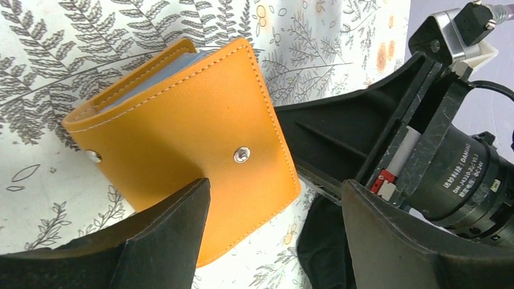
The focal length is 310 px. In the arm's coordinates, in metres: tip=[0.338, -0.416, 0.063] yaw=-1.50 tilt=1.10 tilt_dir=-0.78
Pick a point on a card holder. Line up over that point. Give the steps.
Card holder: at (189, 112)
Where the gripper would land: (264, 181)
Offset right in the picture ≈ -0.035 m
Offset up in the picture ≈ 0.037 m
Picture right, in the arm's axes = (cos(yaw), sin(yaw)) = (cos(-1.50), sin(-1.50)) = (0.071, -0.997)
Picture up, in the arm's axes = (-sin(yaw), cos(yaw)) = (0.997, 0.071)
Move = offset right · picture right + offset up · picture up = -0.035 · (0.071, -0.997) + 0.037 · (0.997, 0.071) = (0.034, 0.038) m
New position = tip + move = (0.338, -0.416) + (0.034, 0.038) = (0.372, -0.378) m
Distance to move = √(0.034² + 0.038²) = 0.051 m
Already lined up (within 0.02 m)? 0.051 ≥ 0.02, so no
